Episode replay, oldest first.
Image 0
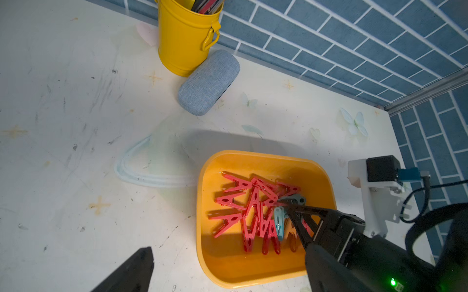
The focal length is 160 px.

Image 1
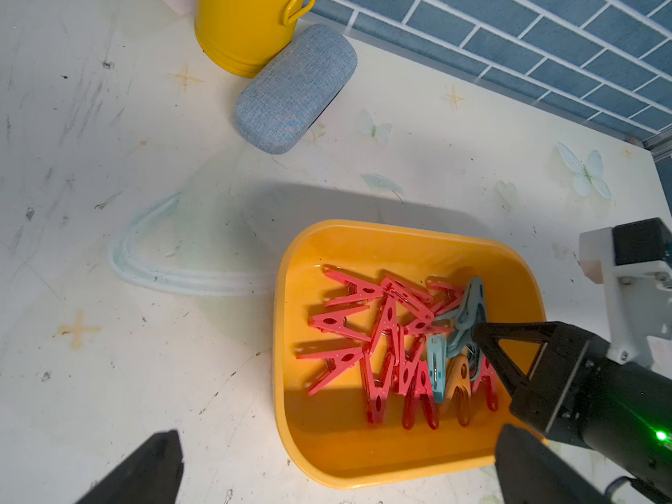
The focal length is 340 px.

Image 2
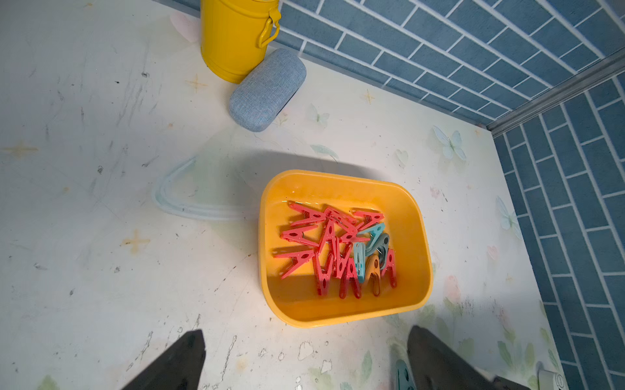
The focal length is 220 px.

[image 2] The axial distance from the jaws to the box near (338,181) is 228 millimeters.
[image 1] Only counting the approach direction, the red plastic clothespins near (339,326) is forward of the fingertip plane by 164 millimeters.
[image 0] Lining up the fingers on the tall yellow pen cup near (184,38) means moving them 69 millimeters left and 125 millimeters up.
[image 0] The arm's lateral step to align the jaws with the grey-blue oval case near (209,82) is 36 millimeters left.
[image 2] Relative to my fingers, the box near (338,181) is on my right.
